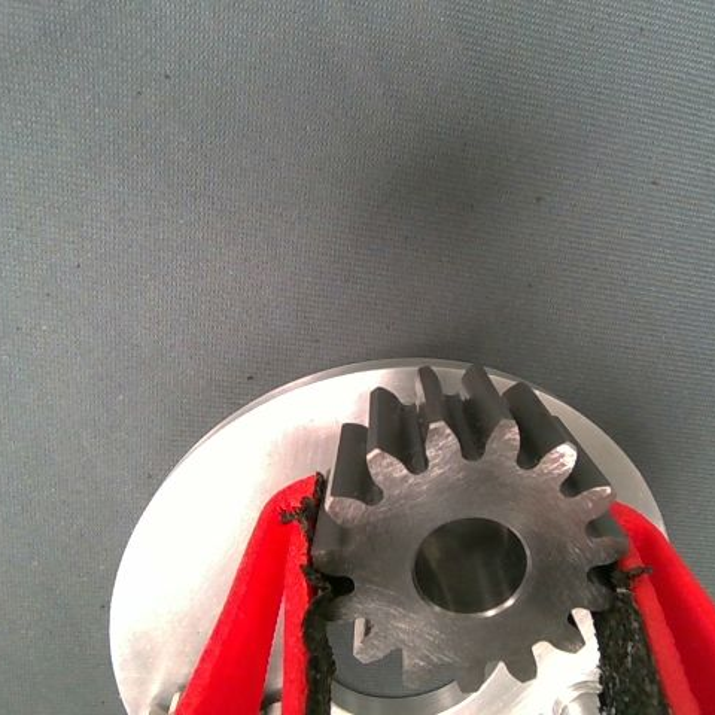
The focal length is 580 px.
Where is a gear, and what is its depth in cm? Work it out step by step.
Location: (468, 528)
Edge pixels: (326, 496), (599, 566)
Apparent size = sqrt((599 - 326)**2 + (566 - 496)**2) = 282 px
Physical size ~ 3.8 cm
Depth = focal length * physical size / apparent size = 580 * 3.8 / 282 = 7.8 cm
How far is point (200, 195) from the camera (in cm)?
11.5
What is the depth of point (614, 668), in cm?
7.6
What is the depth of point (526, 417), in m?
0.083
